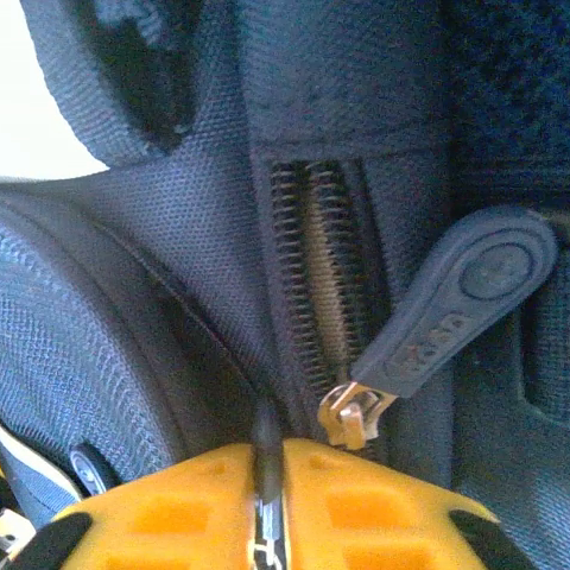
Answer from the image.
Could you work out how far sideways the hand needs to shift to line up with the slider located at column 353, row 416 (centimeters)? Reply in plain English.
The TCP must translate sideways to align with the slider located at column 353, row 416, by 1.4 centimeters to the right.
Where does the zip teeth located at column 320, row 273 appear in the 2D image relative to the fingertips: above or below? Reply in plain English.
In the 2D image, the zip teeth located at column 320, row 273 is above the fingertips.
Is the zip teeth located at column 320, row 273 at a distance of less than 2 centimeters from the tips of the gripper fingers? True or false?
false
